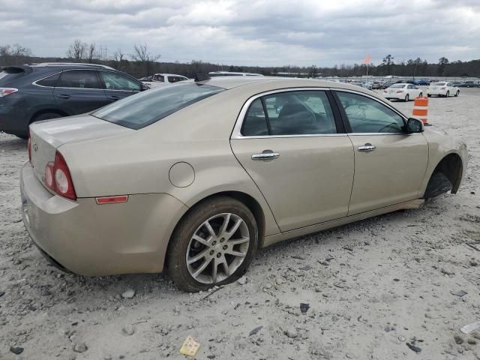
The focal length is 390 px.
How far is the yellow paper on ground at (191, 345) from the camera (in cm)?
237.1
